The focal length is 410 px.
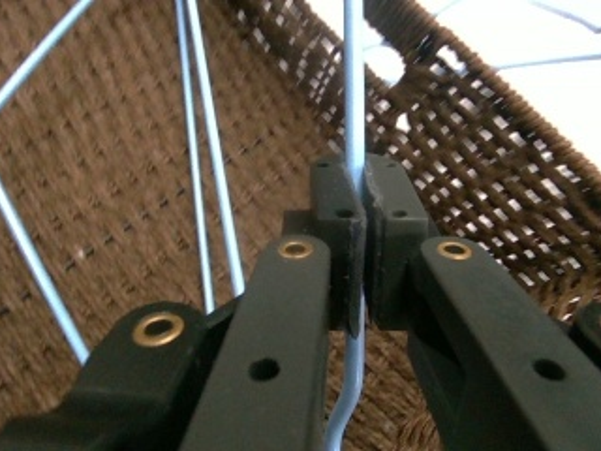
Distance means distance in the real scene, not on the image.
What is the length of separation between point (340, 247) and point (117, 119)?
214 millimetres

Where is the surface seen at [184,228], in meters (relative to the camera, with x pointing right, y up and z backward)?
(-0.066, -0.002, -0.238)

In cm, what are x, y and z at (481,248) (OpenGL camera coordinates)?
(3.6, -0.5, -7.8)

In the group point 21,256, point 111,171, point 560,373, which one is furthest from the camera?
point 111,171

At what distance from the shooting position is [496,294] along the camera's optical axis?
66mm

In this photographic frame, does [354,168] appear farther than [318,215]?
Yes

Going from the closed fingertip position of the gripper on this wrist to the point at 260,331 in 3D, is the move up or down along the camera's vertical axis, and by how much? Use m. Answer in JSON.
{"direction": "down", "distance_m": 0.020}

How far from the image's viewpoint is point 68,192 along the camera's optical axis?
0.23 metres

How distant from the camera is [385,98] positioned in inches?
9.38

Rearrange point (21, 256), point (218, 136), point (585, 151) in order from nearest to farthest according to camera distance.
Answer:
point (21, 256) < point (218, 136) < point (585, 151)

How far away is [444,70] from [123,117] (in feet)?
0.62

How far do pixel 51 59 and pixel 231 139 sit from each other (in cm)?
11.8

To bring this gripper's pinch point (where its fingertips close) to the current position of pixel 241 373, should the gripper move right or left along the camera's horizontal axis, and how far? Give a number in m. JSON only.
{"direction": "left", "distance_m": 0.019}

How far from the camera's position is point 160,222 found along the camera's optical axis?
236 millimetres

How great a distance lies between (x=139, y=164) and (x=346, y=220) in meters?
0.19

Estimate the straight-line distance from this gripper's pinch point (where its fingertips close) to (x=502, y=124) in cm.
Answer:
13.5

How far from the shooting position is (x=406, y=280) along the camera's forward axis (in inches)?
3.43

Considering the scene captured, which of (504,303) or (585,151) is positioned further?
(585,151)

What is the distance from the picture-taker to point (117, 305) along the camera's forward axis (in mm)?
215

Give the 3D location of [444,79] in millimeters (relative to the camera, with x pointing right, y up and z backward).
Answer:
(75, 75, -206)

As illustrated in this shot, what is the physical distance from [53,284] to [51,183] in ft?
0.19

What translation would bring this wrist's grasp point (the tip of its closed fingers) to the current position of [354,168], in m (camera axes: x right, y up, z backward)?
(0.003, 0.011, -0.003)

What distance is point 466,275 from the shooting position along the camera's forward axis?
0.233 feet

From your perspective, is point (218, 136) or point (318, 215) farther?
point (218, 136)

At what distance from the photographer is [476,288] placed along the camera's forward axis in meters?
0.07

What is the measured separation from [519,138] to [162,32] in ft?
0.78

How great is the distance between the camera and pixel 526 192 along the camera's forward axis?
0.667 ft
